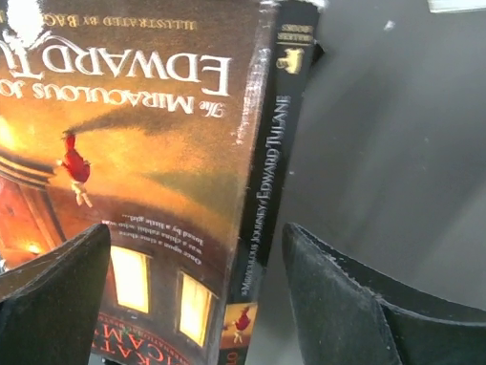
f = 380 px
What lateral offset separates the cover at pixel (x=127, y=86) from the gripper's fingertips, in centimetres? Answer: Close to 2 cm to the left.
